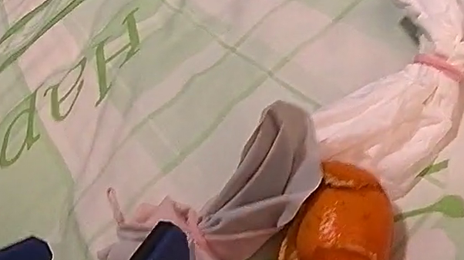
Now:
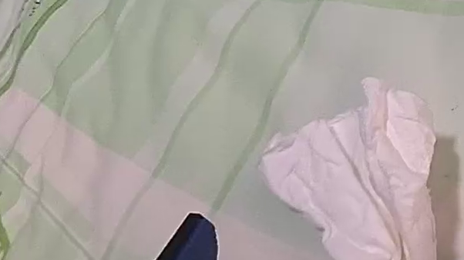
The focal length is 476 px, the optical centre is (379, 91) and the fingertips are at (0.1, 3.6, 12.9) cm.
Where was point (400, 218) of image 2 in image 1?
out of view
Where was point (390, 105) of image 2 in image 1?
out of view
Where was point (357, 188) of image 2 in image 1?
out of view
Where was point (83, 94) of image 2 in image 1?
out of view
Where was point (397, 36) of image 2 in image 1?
out of view
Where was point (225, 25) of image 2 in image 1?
out of view
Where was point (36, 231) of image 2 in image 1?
[172, 31]
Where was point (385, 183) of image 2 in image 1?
out of view
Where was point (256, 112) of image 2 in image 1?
out of view
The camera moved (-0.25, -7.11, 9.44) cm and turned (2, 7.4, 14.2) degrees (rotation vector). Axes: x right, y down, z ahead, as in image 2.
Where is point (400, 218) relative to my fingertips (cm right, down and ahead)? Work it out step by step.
Match in image 1: out of view, so can't triangulate
Depth by eye ≈ 13.1 cm
Right of the camera = (x − centre x) × depth / focal length = (400 − 379) × 13.1 / 476 = 0.6 cm
Down from the camera = (y − centre y) × depth / focal length = (218 − 91) × 13.1 / 476 = 3.5 cm
Offset = (right, down, depth) − fingertips = (0.6, 3.5, 13.1) − (0.1, 3.6, 12.9) = (0.5, -0.1, 0.2) cm
Between the fingers? yes
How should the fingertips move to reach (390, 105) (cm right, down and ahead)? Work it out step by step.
Match in image 1: out of view, so can't triangulate
Depth by eye ≈ 14.9 cm
Right of the camera = (x − centre x) × depth / focal length = (390 − 379) × 14.9 / 476 = 0.3 cm
Down from the camera = (y − centre y) × depth / focal length = (105 − 91) × 14.9 / 476 = 0.4 cm
Offset = (right, down, depth) − fingertips = (0.3, 0.4, 14.9) − (0.1, 3.6, 12.9) = (0.2, -3.2, 2.0) cm
Between the fingers? no
